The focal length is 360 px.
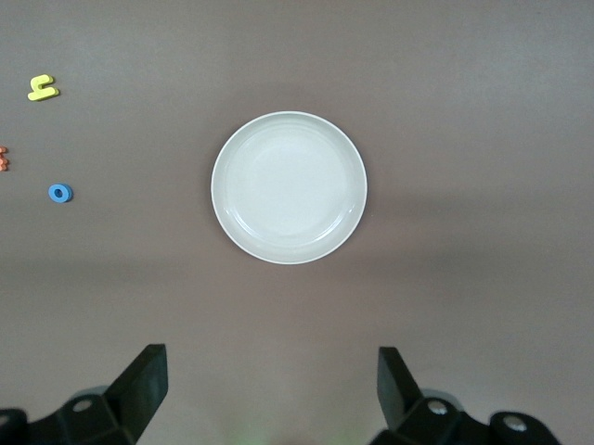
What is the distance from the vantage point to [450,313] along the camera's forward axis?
53.6 centimetres

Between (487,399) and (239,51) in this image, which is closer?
(239,51)

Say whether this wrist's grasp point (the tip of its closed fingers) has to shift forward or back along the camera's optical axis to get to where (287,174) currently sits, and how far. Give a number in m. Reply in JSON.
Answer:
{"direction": "forward", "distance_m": 0.306}

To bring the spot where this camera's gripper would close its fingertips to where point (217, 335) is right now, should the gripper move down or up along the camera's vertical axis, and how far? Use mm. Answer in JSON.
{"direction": "down", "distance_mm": 106}

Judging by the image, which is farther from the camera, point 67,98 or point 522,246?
point 522,246

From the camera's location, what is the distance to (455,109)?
45.8 centimetres

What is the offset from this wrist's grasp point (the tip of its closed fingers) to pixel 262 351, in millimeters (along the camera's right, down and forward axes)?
(-46, 135, 381)

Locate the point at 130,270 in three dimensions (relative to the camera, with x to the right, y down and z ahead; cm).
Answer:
(-23.8, 6.5, 50.3)

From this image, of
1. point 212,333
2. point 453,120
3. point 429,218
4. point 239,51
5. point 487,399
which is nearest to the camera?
point 239,51

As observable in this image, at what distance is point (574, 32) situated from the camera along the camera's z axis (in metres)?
0.438

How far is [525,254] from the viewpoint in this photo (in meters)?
0.514

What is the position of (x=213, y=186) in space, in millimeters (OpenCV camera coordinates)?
(-109, -47, 453)

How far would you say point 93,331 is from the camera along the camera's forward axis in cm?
52.7

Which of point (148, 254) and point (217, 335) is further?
point (217, 335)

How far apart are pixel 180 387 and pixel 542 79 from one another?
671 mm

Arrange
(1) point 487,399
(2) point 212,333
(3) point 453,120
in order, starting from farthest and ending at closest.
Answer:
(1) point 487,399
(2) point 212,333
(3) point 453,120

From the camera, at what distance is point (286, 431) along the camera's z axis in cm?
58.7

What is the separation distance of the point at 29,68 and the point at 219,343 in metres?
0.435

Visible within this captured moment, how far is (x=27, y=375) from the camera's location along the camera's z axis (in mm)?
544

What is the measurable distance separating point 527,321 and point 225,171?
49.9 centimetres

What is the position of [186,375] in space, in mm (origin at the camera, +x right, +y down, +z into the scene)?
(-175, 236, 553)

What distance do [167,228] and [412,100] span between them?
363 mm

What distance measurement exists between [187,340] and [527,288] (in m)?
0.513

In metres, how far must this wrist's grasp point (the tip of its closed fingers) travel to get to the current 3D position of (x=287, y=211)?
0.328

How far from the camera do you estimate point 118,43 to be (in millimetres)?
424

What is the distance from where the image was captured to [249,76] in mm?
440

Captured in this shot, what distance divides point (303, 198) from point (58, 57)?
13.43 inches
